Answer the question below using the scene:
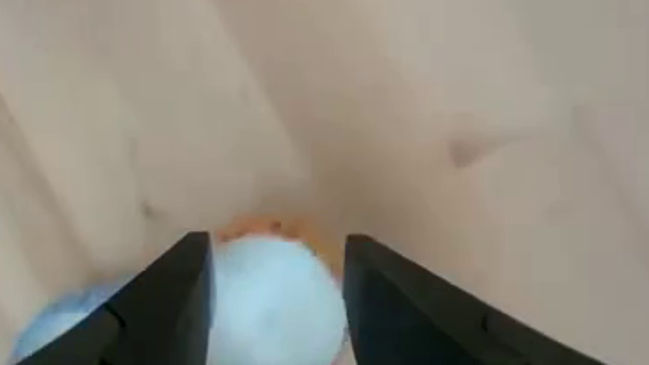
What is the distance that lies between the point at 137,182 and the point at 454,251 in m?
0.123

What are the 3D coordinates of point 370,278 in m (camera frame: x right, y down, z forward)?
(0.007, 0.015, 0.093)

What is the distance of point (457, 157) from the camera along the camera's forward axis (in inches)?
8.75

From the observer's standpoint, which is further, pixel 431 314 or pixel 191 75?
pixel 191 75

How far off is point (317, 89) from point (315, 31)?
0.072 ft

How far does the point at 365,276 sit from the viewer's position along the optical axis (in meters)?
0.096

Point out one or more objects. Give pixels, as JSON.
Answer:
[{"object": "white holder", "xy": [267, 314]}]

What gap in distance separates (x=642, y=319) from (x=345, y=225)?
11.0cm

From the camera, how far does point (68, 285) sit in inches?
8.88

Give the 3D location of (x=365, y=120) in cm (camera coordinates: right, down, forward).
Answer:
(1.4, -2.3, 22.1)

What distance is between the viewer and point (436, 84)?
0.722 feet

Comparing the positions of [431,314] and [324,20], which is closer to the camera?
[431,314]

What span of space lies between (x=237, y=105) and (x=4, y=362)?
0.147 meters

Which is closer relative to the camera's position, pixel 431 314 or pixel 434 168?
pixel 431 314

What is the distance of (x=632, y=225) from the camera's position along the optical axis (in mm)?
225

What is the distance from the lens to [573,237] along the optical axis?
0.225 metres

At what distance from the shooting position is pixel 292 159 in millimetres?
222

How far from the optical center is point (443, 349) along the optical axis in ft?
0.237
